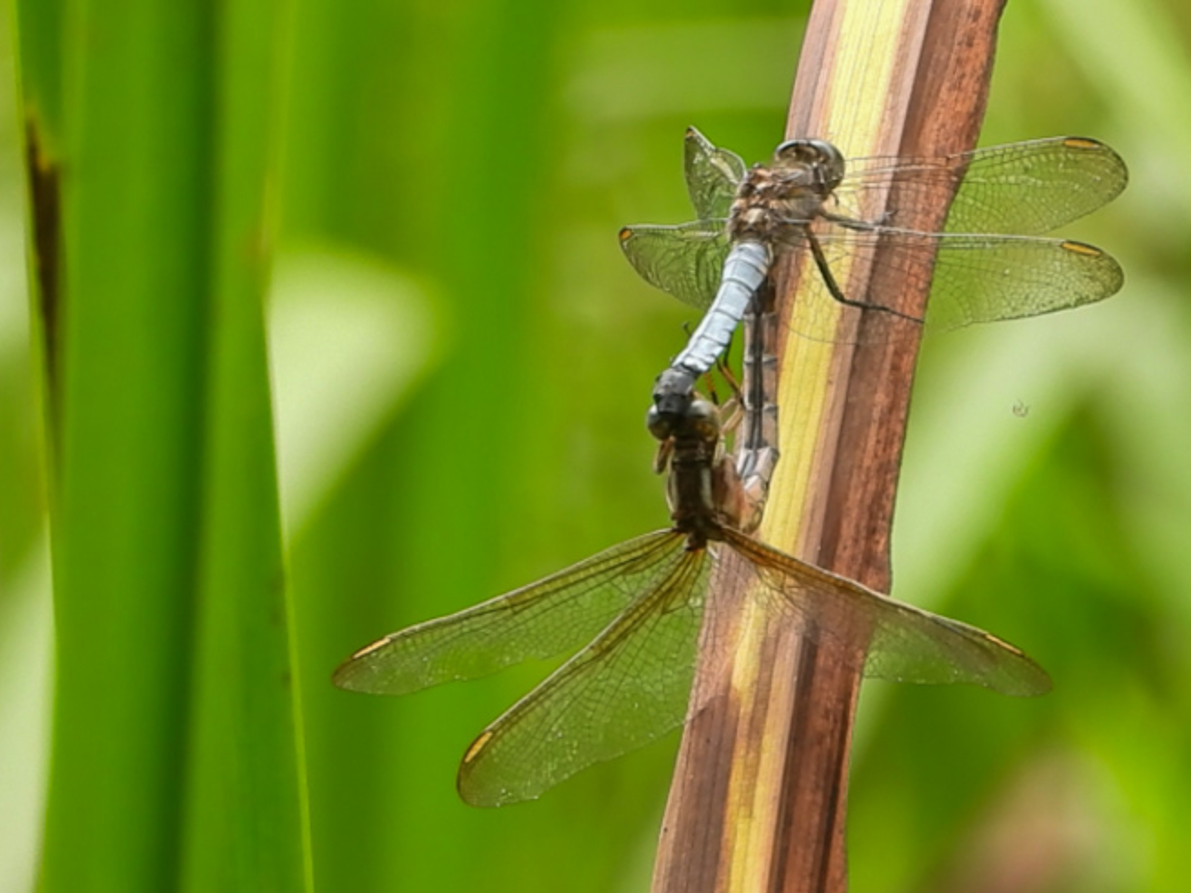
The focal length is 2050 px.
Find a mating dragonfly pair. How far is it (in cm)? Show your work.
Pixel: (727, 494)
Edge pixels: (476, 799), (1037, 140)
Apparent span = sqrt((1037 - 476)^2 + (799 - 140)^2) = 865 px
Real span: about 8.3 cm
Depth = focal length * real span / apparent span = 2050 * 8.3 / 865 = 19.7 cm
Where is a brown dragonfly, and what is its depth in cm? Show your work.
Pixel: (661, 630)
Edge pixels: (340, 685), (1021, 652)
Apparent span = sqrt((1021 - 340)^2 + (685 - 652)^2) = 682 px
Real span: about 6.4 cm
Depth = focal length * real span / apparent span = 2050 * 6.4 / 682 = 19.2 cm
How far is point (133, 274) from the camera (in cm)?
14.6
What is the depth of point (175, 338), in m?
0.147
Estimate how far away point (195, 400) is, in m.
0.148
